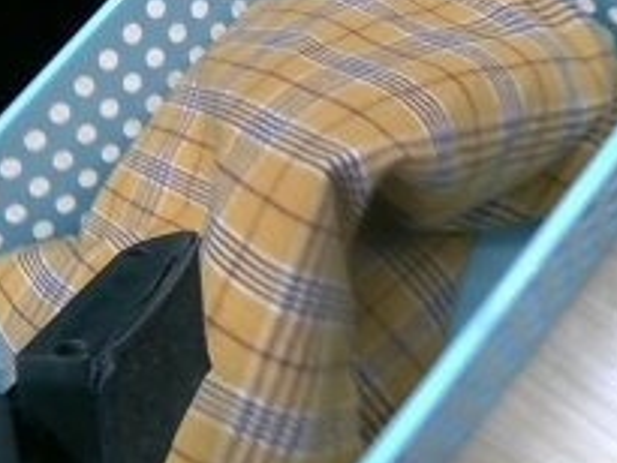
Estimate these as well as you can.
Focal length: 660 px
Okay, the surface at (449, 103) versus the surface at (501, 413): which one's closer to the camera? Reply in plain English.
The surface at (449, 103) is nearer the lens.
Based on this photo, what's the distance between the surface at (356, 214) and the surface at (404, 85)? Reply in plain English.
approx 39mm
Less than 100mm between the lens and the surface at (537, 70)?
Nope
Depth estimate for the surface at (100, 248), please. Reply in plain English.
The camera is 246mm from the surface at (100, 248).
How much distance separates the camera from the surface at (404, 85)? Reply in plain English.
Roughly 169mm from the viewpoint.
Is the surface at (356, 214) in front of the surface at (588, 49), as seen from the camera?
Yep
